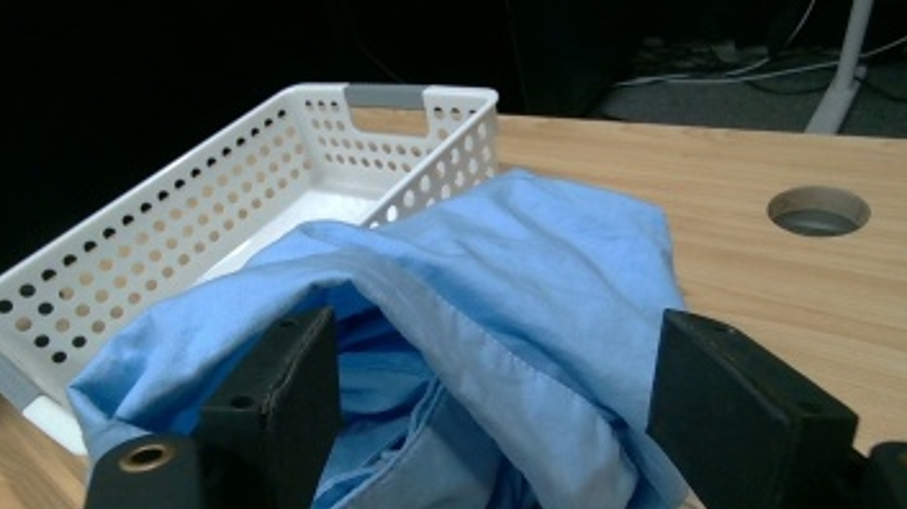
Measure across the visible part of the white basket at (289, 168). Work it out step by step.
Real size ≈ 29.9 cm
Edges: (0, 391), (449, 88)
Size in pixels = √((449 − 0)² + (391 − 88)²) = 542 px
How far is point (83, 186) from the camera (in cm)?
107.4
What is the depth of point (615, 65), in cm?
173.5
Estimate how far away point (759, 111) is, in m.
1.51
